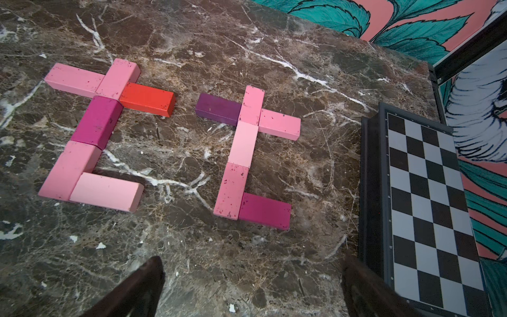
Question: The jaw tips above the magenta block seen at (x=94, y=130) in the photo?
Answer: No

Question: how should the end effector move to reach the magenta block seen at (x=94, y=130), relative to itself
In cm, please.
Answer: Left: 18.6 cm, then up: 2.7 cm, then forward: 13.7 cm

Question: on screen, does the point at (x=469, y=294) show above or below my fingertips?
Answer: Below

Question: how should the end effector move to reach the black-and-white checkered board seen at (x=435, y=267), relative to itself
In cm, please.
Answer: Right: 20.6 cm, then down: 9.9 cm, then forward: 6.8 cm

